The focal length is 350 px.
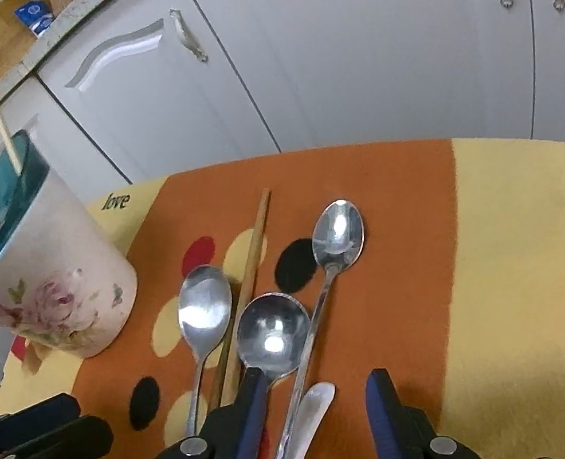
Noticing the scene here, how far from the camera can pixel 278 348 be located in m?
0.158

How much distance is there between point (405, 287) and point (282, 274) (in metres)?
0.072

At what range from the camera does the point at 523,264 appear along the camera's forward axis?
146mm

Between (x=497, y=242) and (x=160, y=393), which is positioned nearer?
(x=497, y=242)

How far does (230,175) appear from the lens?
0.297 metres

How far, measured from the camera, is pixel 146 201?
0.337m

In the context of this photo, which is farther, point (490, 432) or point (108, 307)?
point (108, 307)

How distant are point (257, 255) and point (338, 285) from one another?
0.060 m

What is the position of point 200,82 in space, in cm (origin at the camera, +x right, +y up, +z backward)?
(-14.3, 26.1, -57.2)

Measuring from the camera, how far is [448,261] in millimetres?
166

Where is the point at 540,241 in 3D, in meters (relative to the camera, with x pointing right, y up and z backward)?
(0.133, -0.001, -0.149)

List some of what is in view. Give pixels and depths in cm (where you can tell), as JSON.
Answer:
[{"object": "wooden cutting board", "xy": [0, 37]}, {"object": "long spoon", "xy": [305, 358], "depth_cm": 15.8}]

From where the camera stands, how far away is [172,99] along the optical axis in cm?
62.1

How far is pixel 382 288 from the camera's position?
0.172 m

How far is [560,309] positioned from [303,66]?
18.88 inches

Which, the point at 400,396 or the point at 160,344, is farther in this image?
the point at 160,344

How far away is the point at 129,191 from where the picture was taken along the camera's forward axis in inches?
14.74

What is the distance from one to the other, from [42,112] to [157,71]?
0.326m
